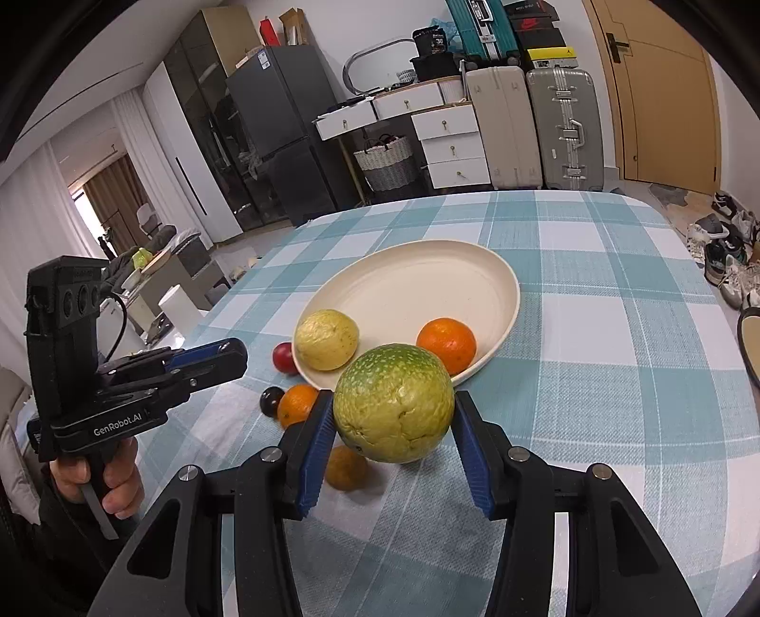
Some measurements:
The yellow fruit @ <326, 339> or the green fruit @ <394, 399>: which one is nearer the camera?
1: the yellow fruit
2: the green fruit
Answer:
2
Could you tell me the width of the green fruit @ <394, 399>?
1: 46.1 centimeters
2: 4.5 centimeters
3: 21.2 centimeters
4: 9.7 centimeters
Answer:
2
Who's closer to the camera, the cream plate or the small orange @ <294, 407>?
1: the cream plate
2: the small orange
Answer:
2
